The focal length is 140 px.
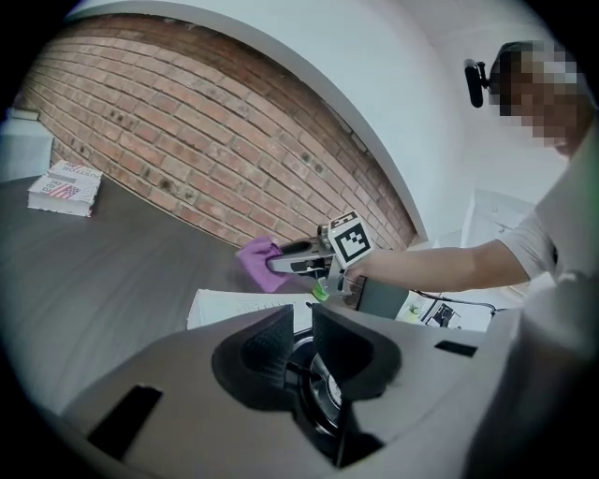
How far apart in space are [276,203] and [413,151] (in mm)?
741

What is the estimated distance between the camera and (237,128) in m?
0.39

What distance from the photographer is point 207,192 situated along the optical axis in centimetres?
42.9

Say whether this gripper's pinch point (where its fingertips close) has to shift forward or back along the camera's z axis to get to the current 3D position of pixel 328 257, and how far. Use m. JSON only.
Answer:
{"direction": "forward", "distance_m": 0.125}

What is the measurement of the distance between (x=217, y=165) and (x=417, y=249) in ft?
4.75

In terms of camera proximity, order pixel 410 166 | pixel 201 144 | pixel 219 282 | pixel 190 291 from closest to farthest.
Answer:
pixel 190 291 → pixel 219 282 → pixel 201 144 → pixel 410 166

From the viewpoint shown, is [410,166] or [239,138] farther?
[410,166]

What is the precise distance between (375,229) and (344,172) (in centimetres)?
42.0

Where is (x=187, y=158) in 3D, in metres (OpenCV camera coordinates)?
(-0.385, -0.265, 0.364)

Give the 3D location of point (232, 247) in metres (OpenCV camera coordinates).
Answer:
(-0.261, 0.039, 0.502)

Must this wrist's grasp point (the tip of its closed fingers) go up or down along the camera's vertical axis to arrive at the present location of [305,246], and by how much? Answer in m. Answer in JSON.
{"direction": "up", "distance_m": 0.033}

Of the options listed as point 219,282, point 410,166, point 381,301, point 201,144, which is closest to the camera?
point 219,282

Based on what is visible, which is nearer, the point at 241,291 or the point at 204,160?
the point at 241,291

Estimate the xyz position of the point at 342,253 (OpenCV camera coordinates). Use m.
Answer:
(0.065, 0.026, 0.225)

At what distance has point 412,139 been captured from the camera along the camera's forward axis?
20.68 inches

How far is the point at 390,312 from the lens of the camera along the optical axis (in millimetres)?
861

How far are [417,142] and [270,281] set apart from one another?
94.8 centimetres

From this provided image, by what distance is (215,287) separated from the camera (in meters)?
0.28

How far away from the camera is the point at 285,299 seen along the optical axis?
254mm

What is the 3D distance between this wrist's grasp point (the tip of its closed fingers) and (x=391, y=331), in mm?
64

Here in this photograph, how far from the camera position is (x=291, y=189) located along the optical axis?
54.4cm

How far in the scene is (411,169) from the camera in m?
0.58

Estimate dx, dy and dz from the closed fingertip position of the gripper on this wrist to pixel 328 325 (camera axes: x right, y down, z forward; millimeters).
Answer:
(10, 7, -23)

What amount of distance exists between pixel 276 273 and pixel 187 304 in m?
0.17

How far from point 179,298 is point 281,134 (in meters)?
0.57

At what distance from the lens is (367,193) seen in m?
0.70

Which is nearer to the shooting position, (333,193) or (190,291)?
(190,291)
